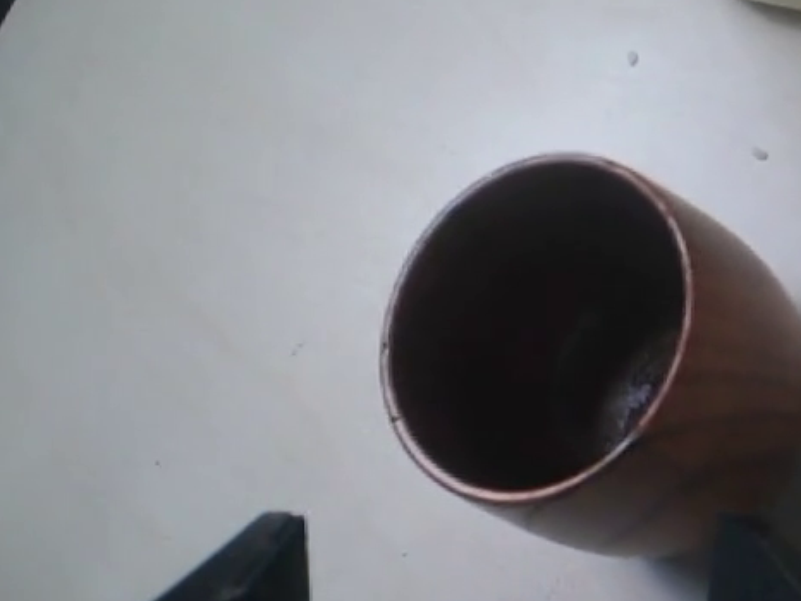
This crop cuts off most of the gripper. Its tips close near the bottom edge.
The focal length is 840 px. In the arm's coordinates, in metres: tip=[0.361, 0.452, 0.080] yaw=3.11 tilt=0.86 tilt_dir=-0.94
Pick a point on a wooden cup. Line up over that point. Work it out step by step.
Wooden cup: at (597, 361)
Where the gripper would land: (744, 585)
Error right in the image ~ -0.030 m
Error up in the image ~ 0.054 m
Image right, in the arm's axes = (cos(yaw), sin(yaw)) = (cos(3.11), sin(3.11)) = (-1.000, 0.032)
Image up, in the arm's axes = (-sin(yaw), cos(yaw)) = (-0.032, -1.000)
Move = error right * image right + error up * image up = -0.030 * (-1.000, 0.032) + 0.054 * (-0.032, -1.000) = (0.028, -0.055) m
Target = tip + move = (0.361, 0.452) + (0.028, -0.055) = (0.389, 0.397) m
Distance to move = sqrt(0.028**2 + (-0.055)**2) = 0.062 m
Lined up before the move (within 0.02 m)? 0.062 >= 0.02, so no
